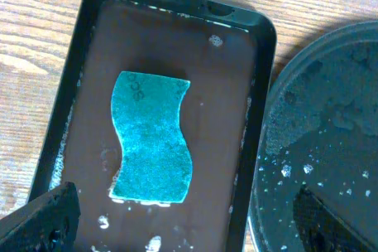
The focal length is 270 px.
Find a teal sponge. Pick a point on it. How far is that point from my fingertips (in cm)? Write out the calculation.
Where the fingertips would meet: pixel (185, 198), depth ≈ 9.5 cm
Teal sponge: pixel (153, 138), depth ≈ 24.5 cm
Ahead = object depth - fingertip depth = 24.5 - 9.5 = 15.0 cm
Right of the fingertips ≈ -3.1 cm
Down from the fingertips ≈ -0.2 cm
Straight-line distance = √(ahead² + right² + down²) = √(15.0² + (-3.1)² + (-0.2)²) = 15.3 cm
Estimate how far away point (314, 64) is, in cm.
29.8
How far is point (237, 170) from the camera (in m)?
0.276
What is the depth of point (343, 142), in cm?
29.4
